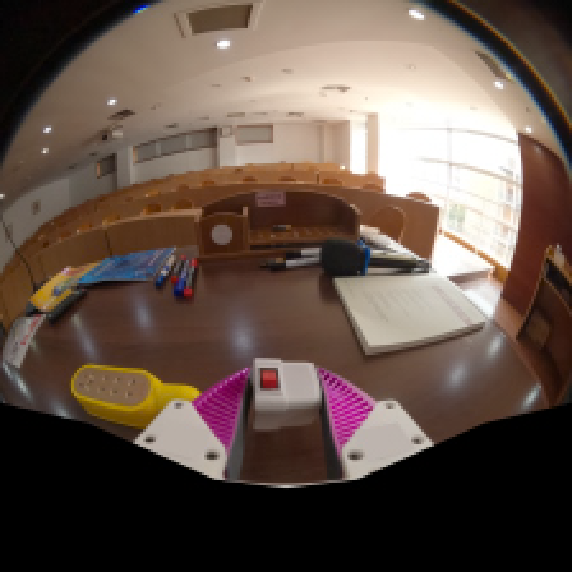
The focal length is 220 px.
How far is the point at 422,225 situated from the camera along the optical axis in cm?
200.8

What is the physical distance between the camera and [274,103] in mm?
3477

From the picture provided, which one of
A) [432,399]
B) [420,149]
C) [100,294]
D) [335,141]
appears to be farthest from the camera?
[335,141]

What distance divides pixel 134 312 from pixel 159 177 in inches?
289.18

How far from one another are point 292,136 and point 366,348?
287.06 inches

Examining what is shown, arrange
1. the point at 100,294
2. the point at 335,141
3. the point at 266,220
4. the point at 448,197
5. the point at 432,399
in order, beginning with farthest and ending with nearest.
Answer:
1. the point at 335,141
2. the point at 448,197
3. the point at 266,220
4. the point at 100,294
5. the point at 432,399

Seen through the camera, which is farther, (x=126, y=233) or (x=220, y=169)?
(x=220, y=169)

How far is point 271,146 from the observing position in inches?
232.95

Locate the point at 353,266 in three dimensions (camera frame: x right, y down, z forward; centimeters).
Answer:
(12.9, -3.5, 41.6)

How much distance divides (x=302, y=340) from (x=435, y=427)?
7.95 inches

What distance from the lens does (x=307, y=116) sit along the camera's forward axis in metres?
4.794

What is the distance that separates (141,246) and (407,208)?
2.950 m

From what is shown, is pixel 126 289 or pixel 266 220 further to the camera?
pixel 266 220

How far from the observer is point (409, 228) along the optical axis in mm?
2121

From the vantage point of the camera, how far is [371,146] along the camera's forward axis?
454.6cm

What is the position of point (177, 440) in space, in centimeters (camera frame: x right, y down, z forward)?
(-4.4, 6.3, 6.5)

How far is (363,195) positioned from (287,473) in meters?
2.547

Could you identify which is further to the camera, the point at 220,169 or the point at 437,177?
the point at 220,169

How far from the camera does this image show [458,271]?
7.365 ft

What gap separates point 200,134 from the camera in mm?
5309

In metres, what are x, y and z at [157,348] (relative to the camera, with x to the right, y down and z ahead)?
(-0.179, 0.088, 0.263)

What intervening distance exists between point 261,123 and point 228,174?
9.737ft

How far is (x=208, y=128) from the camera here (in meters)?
5.286
